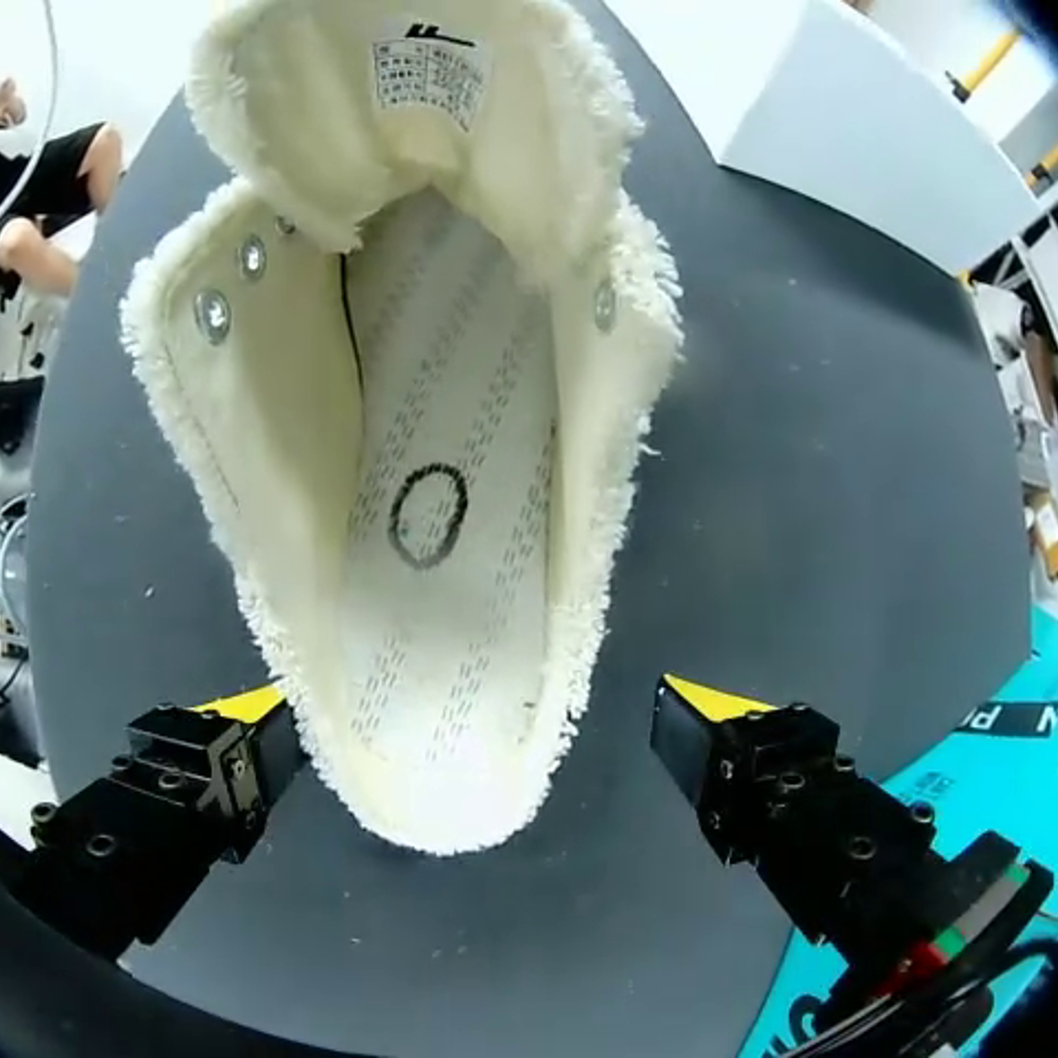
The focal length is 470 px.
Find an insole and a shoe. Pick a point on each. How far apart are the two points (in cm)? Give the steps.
Insole: at (448, 538), depth ≈ 14.1 cm
Shoe: at (404, 342), depth ≈ 15.1 cm
Gap in the image plane ≈ 6.9 cm
Depth gap = 15.1 − 14.1 = 1.0 cm
Straight-line distance = √(gap in the image plane² + depth gap²) = √(6.9² + 1.0²) = 7.0 cm
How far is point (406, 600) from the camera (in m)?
0.137
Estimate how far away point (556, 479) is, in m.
0.145
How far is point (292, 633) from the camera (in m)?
0.093
